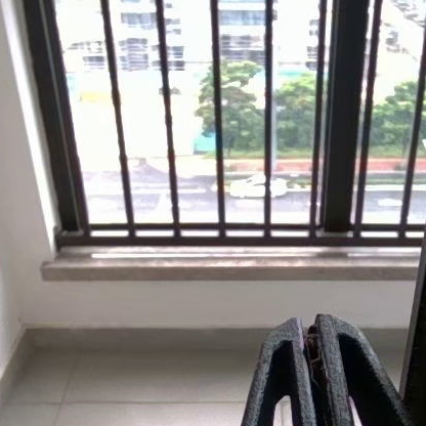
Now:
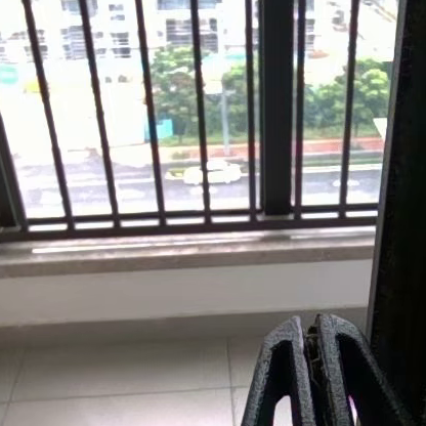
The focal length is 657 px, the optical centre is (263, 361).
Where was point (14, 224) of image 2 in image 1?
[77, 229]
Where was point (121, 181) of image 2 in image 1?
[183, 191]
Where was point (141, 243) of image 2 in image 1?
[200, 253]
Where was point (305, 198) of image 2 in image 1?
[366, 216]
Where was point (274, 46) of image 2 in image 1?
[344, 67]
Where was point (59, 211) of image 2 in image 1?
[122, 218]
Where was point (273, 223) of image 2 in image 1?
[332, 240]
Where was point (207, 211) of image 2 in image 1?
[267, 225]
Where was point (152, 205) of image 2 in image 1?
[212, 216]
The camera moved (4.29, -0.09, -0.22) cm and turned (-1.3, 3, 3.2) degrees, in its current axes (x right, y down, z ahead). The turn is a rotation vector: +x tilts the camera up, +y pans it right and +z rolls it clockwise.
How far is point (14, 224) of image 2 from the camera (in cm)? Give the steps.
Same point in image 1: (77, 229)
Lens distortion: small
Corrected for the turn = (77, 229) rotated by (1.3, -3, -3.2) degrees = (31, 223)
Parallax in x = 31 - 14 = 17 px
Pixels from centre = 31 - 263 = -232 px
Depth = (focal length × move right - pixels from centre × move ahead) / parallax = (657 × 4.29 - (-232) × (-0.22)) / 17 = (2818.53 - 51.04) / 17 = 2767.49 / 17 = 162.8 cm
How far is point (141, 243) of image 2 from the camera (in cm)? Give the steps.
Same point in image 1: (200, 253)
Lens distortion: small
Corrected for the turn = (200, 253) rotated by (1.3, -3, -3.2) degrees = (158, 242)
Parallax in x = 158 - 141 = 17 px
Pixels from centre = 158 - 263 = -105 px
Depth = (focal length × move right - pixels from centre × move ahead) / parallax = (657 × 4.29 - (-105) × (-0.22)) / 17 = (2818.53 - 23.1) / 17 = 2795.43 / 17 = 164.4 cm
